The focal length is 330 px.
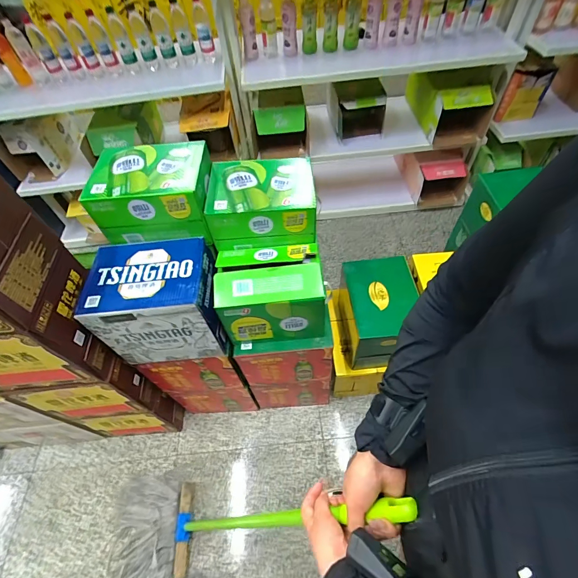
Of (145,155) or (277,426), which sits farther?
(277,426)

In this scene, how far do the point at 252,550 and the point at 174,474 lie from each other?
0.40 metres

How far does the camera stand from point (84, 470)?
1.34 m

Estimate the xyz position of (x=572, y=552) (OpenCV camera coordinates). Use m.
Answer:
(0.130, 0.121, 0.152)

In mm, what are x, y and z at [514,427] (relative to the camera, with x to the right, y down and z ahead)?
(130, 80, 191)

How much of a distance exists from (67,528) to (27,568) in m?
0.15

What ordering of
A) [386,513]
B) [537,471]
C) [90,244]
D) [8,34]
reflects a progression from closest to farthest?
[537,471] → [386,513] → [8,34] → [90,244]

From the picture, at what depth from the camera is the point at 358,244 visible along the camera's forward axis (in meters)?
2.02

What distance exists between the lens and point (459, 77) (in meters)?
1.72

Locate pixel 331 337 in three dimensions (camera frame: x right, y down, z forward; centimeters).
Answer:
(12.3, 14.3, 97.1)

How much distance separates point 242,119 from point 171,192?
118.9 centimetres

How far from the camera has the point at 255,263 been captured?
0.85m

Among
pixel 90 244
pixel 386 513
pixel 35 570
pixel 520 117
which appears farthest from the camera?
pixel 90 244

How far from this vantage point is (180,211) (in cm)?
79.9

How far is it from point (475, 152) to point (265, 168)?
1664 mm

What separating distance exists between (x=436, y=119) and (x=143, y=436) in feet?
7.04

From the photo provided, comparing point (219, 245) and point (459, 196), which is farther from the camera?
point (459, 196)

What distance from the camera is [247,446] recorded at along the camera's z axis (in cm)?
134.8

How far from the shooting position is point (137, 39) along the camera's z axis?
55.65 inches

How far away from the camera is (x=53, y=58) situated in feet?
4.82

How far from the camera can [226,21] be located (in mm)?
1339

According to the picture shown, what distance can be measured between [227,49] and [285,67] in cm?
28.3

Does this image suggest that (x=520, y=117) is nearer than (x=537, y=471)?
No
